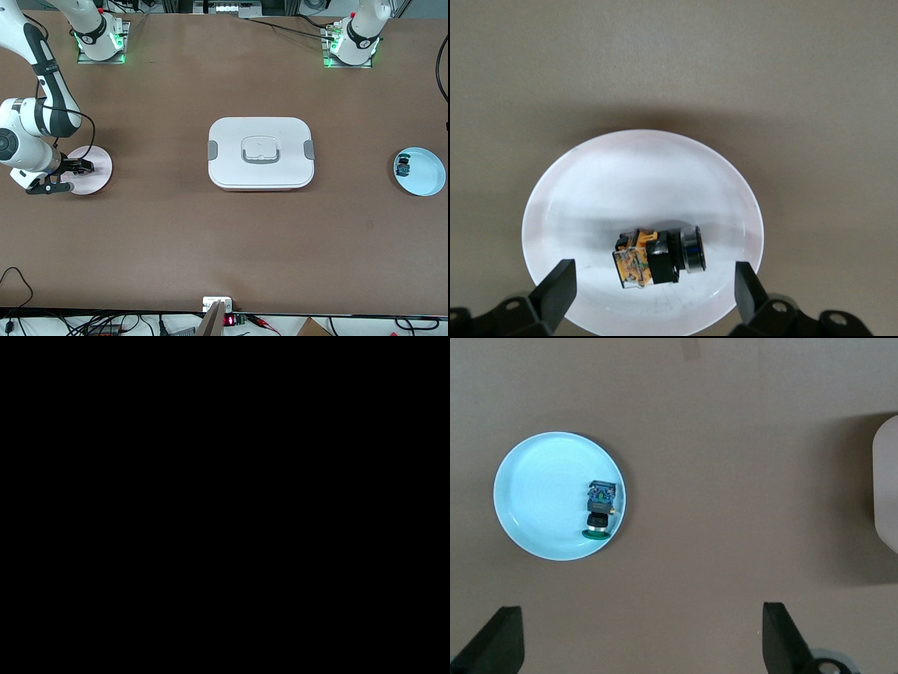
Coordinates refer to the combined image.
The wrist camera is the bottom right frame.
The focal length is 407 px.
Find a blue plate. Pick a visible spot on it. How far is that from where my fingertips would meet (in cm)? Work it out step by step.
Where the fingertips would meet: pixel (645, 610), depth ≈ 16.4 cm
Blue plate: pixel (533, 506), depth ≈ 58.5 cm
Forward = object depth − fingertip depth = 58.5 − 16.4 = 42.1 cm
Right of the fingertips ≈ -18.9 cm
Down from the fingertips ≈ 0.8 cm
Distance = √(forward² + right² + down²) = √(42.1² + (-18.9)² + 0.8²) = 46.2 cm
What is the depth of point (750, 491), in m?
0.59
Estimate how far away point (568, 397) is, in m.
0.57
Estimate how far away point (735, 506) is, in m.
0.59
